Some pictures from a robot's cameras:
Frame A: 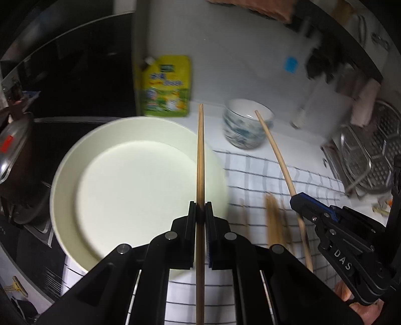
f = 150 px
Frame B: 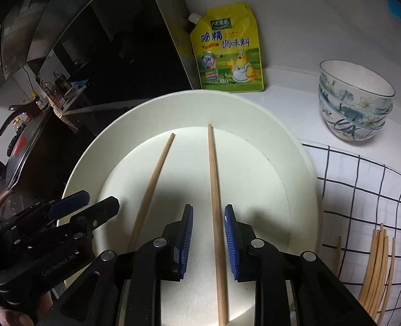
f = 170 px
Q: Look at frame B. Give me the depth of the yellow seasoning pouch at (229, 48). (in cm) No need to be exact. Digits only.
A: 25
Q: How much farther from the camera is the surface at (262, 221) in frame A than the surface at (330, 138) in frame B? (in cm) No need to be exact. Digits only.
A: 8
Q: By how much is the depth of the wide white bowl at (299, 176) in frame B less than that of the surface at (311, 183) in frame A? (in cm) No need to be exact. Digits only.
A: 21
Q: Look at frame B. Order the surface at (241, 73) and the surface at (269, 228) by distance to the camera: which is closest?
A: surface at (269, 228)
